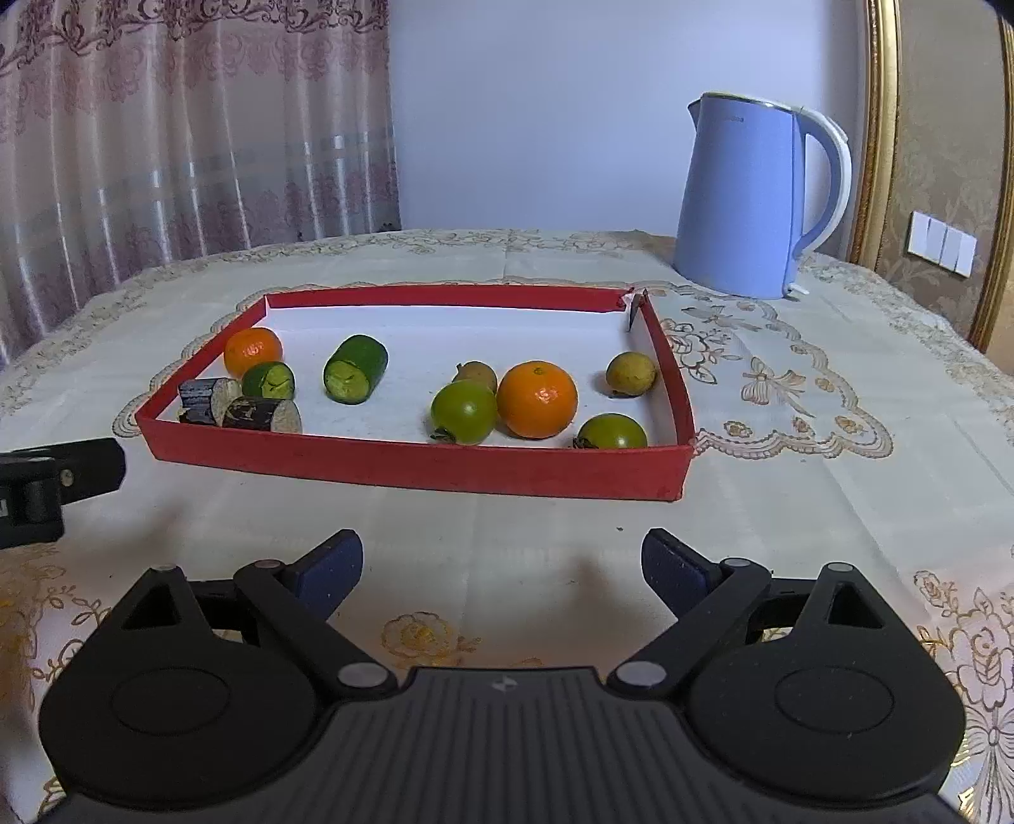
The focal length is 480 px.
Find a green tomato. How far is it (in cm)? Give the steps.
Position in the image: (462, 410)
Opposite edges: (431, 412), (496, 412)
Apparent size = 496 - 431 = 65 px
True size ~ 3.3 cm
Depth = focal length * true size / apparent size = 480 * 3.3 / 65 = 24.4 cm
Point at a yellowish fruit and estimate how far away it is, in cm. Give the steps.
Position in the image: (632, 373)
Opposite edges: (606, 374), (656, 374)
Apparent size = 656 - 606 = 50 px
True size ~ 3.0 cm
Depth = focal length * true size / apparent size = 480 * 3.0 / 50 = 28.8 cm
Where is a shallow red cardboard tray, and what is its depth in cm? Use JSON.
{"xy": [653, 473], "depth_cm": 20.7}
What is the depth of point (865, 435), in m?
0.259
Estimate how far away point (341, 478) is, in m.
0.223
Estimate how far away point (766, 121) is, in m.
0.360
